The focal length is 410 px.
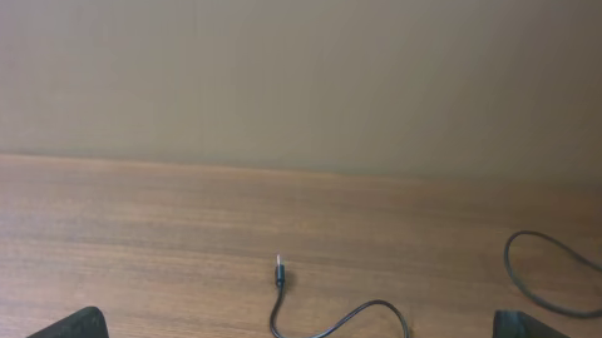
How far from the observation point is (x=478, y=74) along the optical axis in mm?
573

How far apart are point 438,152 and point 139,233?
0.439m

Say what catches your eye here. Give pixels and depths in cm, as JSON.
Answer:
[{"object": "beige wall", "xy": [310, 56], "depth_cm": 58.9}]

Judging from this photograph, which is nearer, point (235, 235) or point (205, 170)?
point (235, 235)

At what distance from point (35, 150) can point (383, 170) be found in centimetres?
58.6

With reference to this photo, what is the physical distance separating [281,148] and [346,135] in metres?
0.105

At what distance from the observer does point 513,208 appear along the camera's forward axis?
1.788ft

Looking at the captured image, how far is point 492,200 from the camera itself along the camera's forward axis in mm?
563

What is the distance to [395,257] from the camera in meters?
0.438

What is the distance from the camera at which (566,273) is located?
1.367ft

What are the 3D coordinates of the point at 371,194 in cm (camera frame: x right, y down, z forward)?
(10.0, 3.7, 57.3)

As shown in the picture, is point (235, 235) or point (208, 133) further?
point (208, 133)

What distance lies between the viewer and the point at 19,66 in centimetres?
64.0

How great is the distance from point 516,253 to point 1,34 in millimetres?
775

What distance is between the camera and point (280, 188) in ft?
1.932

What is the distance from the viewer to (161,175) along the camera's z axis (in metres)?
0.618

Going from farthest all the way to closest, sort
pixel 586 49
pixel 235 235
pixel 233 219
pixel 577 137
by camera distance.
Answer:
pixel 577 137
pixel 586 49
pixel 233 219
pixel 235 235

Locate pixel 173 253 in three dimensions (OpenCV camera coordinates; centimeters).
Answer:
(-13.7, 9.2, 43.9)
